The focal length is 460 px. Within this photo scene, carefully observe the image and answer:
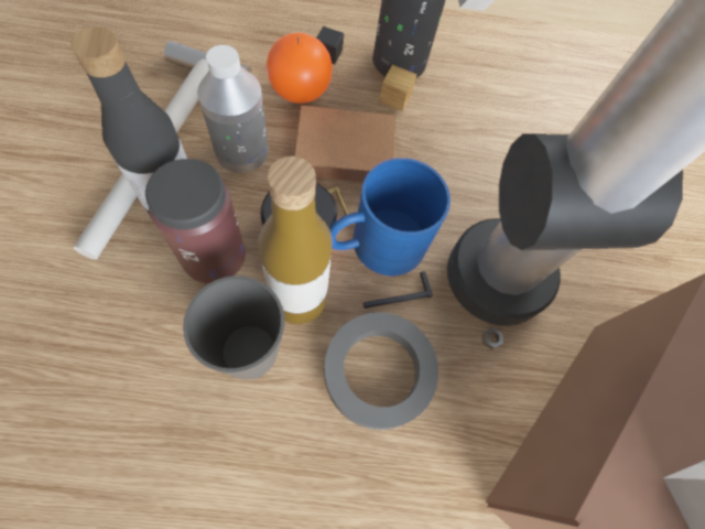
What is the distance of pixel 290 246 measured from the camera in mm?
344

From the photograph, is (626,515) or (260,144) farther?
(260,144)

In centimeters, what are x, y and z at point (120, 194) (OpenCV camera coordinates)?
(-25.4, -7.7, 50.8)

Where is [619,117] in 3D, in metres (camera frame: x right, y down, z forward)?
(0.159, -0.087, 0.276)

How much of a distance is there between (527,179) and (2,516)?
52.3 cm

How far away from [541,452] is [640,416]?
0.361 feet

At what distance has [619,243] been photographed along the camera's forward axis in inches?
13.99

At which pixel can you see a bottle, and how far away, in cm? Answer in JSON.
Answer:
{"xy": [232, 111], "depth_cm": 46.9}

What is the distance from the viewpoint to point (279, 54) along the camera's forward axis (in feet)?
1.806

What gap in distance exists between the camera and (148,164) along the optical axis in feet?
1.338

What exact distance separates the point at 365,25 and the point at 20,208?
1.675ft

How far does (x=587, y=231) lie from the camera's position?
1.117 feet

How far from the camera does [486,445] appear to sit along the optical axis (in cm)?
46.1

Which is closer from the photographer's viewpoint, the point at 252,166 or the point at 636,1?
the point at 252,166

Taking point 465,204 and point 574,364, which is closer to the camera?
point 574,364

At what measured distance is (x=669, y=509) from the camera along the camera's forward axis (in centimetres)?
30.0

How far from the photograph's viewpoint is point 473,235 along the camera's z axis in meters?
0.515

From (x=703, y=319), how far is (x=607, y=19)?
177.0 cm
